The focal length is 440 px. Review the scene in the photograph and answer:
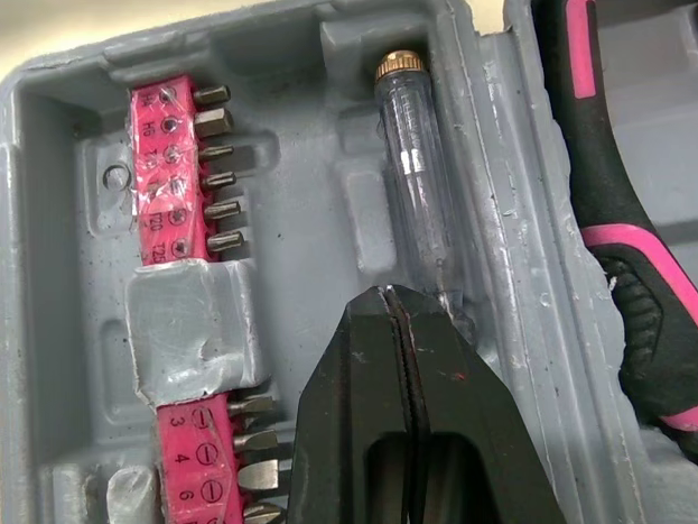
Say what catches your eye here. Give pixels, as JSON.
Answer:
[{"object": "clear screwdriver", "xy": [420, 176]}]

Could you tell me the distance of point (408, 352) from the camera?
0.072 metres

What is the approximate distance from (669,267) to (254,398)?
91 millimetres

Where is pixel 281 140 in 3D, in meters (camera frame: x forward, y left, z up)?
(0.113, 0.017, 0.031)

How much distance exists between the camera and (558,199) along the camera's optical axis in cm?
9.2

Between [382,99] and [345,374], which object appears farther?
[382,99]

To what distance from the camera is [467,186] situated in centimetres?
9.6

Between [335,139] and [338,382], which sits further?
[335,139]

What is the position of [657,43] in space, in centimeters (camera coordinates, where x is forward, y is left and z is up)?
(10.4, -7.3, 5.2)

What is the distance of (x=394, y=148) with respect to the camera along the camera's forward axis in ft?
0.345

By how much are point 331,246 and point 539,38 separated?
0.068m

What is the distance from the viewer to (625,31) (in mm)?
104

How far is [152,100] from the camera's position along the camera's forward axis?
10.7 cm

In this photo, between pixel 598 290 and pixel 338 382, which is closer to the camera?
pixel 338 382

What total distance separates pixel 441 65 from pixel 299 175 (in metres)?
0.042

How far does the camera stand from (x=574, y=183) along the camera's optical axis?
0.095m

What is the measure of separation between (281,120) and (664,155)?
0.091m

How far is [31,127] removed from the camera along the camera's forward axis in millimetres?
111
